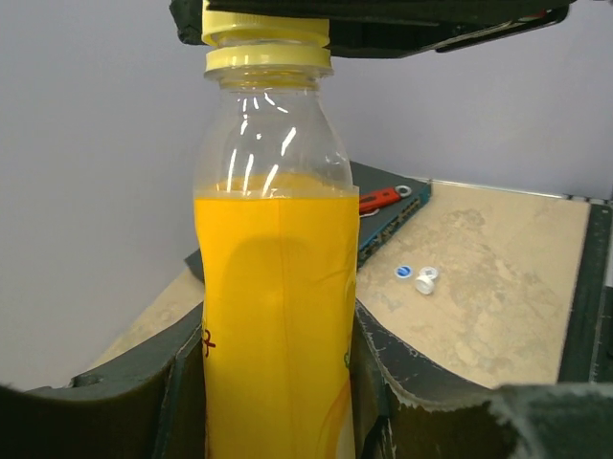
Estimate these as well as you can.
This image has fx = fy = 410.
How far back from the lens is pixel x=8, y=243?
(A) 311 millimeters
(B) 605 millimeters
(B)
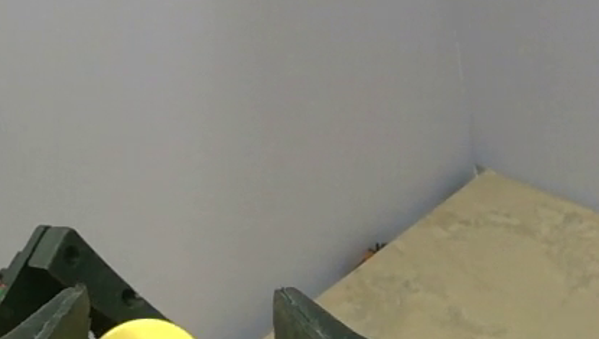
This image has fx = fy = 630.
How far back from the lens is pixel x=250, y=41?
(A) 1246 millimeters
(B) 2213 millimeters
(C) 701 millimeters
(C)
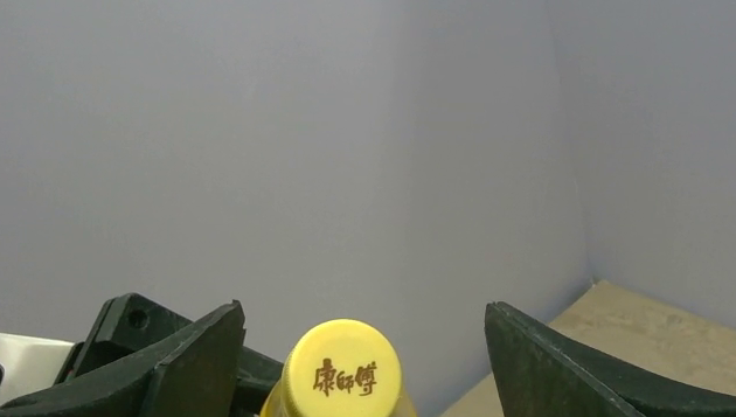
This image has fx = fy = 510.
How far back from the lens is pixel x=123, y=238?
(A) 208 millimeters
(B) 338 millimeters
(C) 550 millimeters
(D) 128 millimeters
(C)
